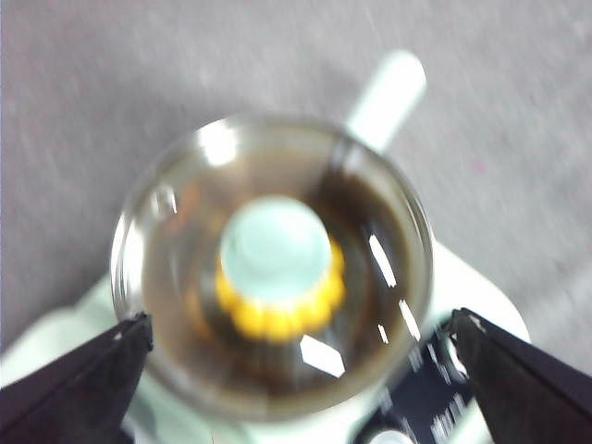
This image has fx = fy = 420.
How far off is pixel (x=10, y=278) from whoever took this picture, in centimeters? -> ~34.1 cm
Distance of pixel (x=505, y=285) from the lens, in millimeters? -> ~350 mm
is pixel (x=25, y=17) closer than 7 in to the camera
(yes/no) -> no
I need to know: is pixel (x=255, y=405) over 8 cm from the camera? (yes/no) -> yes
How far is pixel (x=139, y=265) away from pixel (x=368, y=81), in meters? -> ~0.284 m
